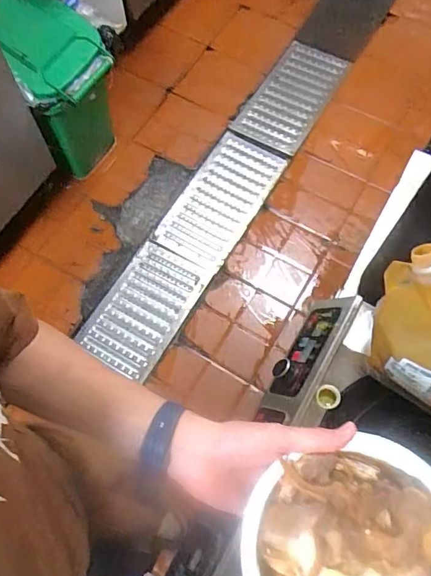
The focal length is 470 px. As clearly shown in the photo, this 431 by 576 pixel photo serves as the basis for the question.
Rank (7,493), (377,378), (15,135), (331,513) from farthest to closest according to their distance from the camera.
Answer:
(15,135) > (377,378) > (331,513) > (7,493)

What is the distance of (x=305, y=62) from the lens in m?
2.267

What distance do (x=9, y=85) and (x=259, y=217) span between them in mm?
959

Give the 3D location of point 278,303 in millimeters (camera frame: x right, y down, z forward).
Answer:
(224, 54, 1692)

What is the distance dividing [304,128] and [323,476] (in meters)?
1.901

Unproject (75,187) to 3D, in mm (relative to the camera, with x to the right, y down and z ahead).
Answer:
(-551, -392, 1851)

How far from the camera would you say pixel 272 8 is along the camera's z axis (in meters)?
2.436

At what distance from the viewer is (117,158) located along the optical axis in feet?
6.392

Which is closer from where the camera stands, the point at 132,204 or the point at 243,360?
the point at 243,360

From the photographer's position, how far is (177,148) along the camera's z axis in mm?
2037

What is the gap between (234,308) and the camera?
1.668 meters

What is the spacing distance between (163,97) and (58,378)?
191.9 centimetres

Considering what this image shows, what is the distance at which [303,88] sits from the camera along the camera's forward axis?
2.195 meters

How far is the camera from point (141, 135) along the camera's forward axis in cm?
203.3

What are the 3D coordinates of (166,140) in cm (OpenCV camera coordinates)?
(-21.4, -63.7, 205.1)

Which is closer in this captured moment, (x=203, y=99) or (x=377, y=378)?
(x=377, y=378)

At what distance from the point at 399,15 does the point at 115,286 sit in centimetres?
196.1

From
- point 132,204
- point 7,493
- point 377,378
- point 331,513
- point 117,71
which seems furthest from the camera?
point 117,71

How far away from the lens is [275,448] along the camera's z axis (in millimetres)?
364

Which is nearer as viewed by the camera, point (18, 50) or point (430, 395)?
point (430, 395)

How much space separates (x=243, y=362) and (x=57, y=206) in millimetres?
937

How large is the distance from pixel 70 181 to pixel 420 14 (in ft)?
6.208

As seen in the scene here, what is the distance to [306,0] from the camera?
7.997ft
